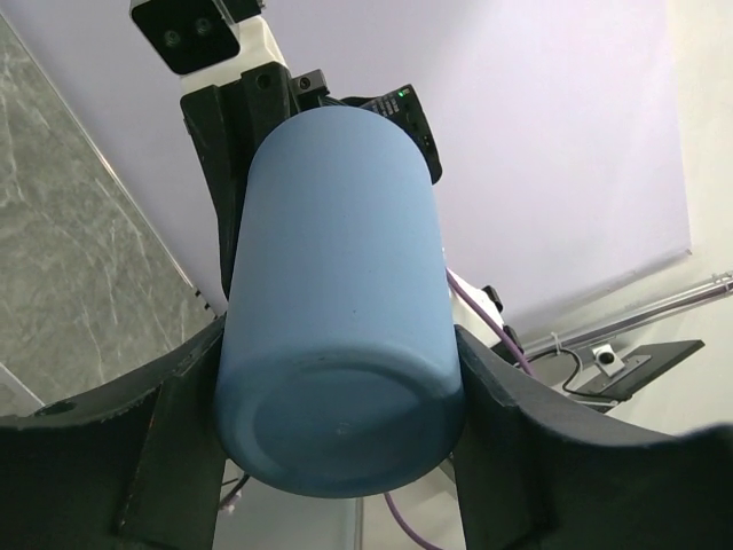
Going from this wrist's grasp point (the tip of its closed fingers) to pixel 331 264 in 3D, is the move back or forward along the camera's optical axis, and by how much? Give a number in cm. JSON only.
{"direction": "back", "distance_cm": 4.3}

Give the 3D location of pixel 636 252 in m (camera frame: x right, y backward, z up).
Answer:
(0.535, -0.877, 0.050)

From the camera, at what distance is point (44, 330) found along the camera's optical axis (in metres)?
0.472

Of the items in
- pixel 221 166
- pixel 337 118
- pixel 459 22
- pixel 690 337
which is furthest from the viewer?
pixel 690 337

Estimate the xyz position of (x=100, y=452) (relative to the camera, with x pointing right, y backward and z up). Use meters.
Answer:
(-0.038, -0.063, -0.025)

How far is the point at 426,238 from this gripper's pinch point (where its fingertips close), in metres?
0.043

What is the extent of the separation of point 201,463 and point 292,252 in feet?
0.175

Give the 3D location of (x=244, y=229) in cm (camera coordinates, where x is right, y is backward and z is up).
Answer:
(-3.6, -13.4, 1.4)

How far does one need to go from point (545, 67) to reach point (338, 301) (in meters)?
0.755

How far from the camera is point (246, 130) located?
217mm

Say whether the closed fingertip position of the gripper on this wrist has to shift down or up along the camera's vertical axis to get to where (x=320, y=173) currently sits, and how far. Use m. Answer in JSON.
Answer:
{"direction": "up", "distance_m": 0.048}

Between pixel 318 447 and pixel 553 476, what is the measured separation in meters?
0.061

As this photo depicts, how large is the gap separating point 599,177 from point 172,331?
0.768 metres

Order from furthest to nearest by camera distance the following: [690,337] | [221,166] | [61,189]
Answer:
[690,337] > [61,189] > [221,166]

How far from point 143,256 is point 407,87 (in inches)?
21.23

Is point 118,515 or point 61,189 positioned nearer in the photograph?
point 118,515

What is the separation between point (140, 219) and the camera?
70.7 centimetres

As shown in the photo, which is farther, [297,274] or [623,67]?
[623,67]

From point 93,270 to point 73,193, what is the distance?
0.114 m

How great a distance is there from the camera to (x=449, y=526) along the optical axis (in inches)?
47.58

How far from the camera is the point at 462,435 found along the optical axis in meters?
0.113

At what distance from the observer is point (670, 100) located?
0.747 metres

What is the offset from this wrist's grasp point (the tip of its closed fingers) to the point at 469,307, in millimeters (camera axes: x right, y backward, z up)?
(109, -296, -12)

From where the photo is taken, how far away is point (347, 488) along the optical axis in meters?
0.117

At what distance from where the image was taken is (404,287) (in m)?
0.107

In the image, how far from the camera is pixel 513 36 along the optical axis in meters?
0.684

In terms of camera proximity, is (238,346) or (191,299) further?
(191,299)
